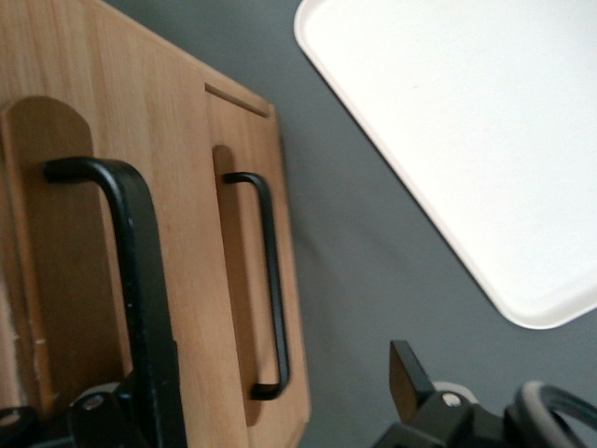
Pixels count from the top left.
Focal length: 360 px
the cream tray at column 447, row 140/the surface at column 90, row 317 closer to camera ... the surface at column 90, row 317
true distance the surface at column 579, row 271 to the cream tray at column 447, row 140 ... 162 millimetres
depth to the surface at column 579, row 271 ... 312 millimetres
